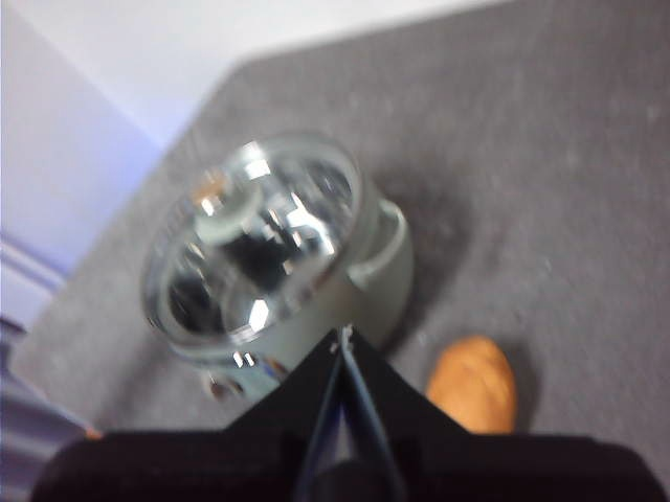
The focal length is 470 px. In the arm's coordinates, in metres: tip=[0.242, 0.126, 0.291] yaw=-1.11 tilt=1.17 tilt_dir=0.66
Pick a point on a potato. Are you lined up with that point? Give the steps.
Potato: at (473, 386)
Where the gripper would land if lowered vertically: below the picture
Error right in the picture ≈ 0.003 m
Error up in the picture ≈ 0.089 m
Picture right, in the arm's axes = (cos(yaw), sin(yaw)) = (cos(-1.11), sin(-1.11)) = (0.445, -0.896)
Picture up, in the arm's axes = (-sin(yaw), cos(yaw)) = (0.896, 0.445)
Move = error right × picture right + error up × picture up = 0.003 × (0.445, -0.896) + 0.089 × (0.896, 0.445) = (0.081, 0.037) m
New position = tip + move = (0.242, 0.126) + (0.081, 0.037) = (0.323, 0.163) m
Distance to move = √(0.081² + 0.037²) = 0.089 m
Lined up (within 0.02 m)? 0.089 ≥ 0.02, so no
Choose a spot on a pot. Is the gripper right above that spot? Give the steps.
Pot: at (382, 263)
Where the gripper would land if lowered vertically: below the picture
Error right in the picture ≈ -0.036 m
Error up in the picture ≈ 0.166 m
Picture right, in the arm's axes = (cos(yaw), sin(yaw)) = (cos(-1.11), sin(-1.11)) = (0.445, -0.896)
Picture up, in the arm's axes = (-sin(yaw), cos(yaw)) = (0.896, 0.445)
Move = error right × picture right + error up × picture up = -0.036 × (0.445, -0.896) + 0.166 × (0.896, 0.445) = (0.133, 0.106) m
New position = tip + move = (0.242, 0.126) + (0.133, 0.106) = (0.375, 0.232) m
Distance to move = √(0.133² + 0.106²) = 0.170 m
Lined up (within 0.02 m)? 0.170 ≥ 0.02, so no
